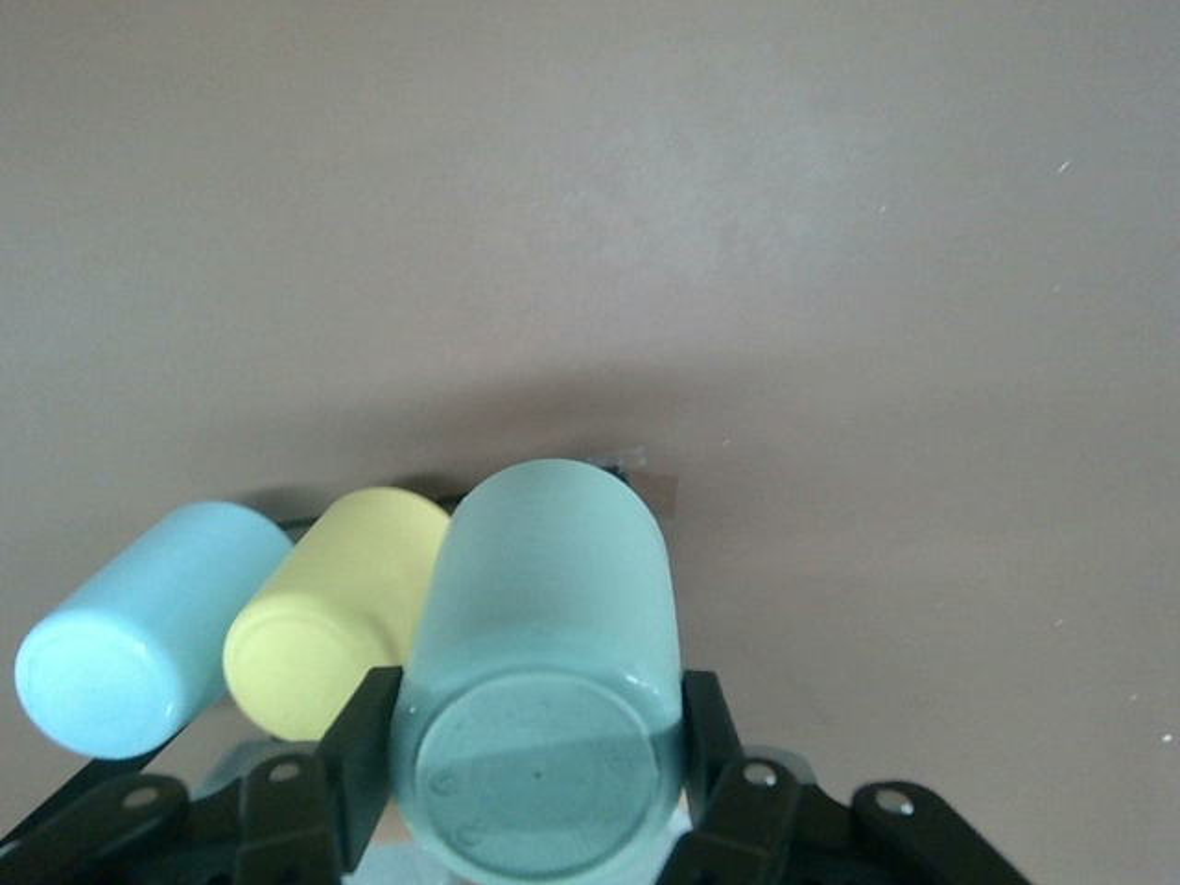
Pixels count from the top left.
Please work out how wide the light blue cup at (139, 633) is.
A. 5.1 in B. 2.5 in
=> B. 2.5 in
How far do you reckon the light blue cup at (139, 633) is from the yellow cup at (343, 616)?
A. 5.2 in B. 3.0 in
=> B. 3.0 in
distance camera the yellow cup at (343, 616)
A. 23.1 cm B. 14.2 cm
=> A. 23.1 cm
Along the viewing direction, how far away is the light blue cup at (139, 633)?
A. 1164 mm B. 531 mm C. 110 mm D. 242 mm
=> D. 242 mm
